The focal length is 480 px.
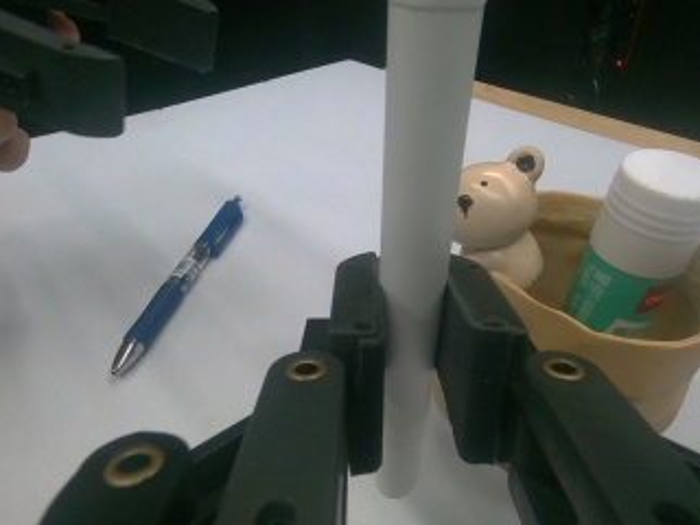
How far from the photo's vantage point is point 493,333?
0.222 feet

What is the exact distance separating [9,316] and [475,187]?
0.786ft

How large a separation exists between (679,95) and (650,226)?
1.94 metres

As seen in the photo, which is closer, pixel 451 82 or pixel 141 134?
pixel 451 82

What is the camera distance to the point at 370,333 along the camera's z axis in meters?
0.07

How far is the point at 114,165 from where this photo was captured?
37.3 centimetres

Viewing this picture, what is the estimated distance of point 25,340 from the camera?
0.23 m

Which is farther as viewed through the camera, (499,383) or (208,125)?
(208,125)

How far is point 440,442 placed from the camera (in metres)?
0.18

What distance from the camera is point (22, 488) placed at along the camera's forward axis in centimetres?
16.8

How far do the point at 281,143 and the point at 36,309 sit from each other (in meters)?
0.23

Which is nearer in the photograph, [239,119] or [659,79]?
[239,119]

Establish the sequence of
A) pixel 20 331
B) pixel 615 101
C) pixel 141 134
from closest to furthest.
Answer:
pixel 20 331 < pixel 141 134 < pixel 615 101

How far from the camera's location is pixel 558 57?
1.38 metres

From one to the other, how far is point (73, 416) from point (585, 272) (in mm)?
199

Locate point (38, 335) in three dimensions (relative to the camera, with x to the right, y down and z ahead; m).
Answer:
(-0.150, 0.035, 0.229)

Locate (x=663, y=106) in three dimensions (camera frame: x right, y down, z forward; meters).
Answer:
(1.142, -0.569, 1.700)

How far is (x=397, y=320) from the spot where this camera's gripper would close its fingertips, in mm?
30

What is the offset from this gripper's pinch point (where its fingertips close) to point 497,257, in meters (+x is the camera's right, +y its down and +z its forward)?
(0.031, -0.010, 0.020)

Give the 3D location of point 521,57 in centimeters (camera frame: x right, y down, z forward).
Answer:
(50.7, -60.4, 139.0)

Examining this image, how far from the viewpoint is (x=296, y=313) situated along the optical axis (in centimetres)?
23.7

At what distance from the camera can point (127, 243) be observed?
0.947 ft

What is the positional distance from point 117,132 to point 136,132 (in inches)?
12.97

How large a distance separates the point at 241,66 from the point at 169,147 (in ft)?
2.58

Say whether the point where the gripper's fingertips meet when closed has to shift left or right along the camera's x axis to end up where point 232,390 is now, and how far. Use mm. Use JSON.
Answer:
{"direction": "left", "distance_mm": 60}

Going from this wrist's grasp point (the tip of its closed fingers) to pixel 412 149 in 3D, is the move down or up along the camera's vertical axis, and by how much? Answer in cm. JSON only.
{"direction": "up", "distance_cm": 2.4}

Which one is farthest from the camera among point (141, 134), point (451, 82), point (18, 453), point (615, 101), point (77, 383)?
point (615, 101)
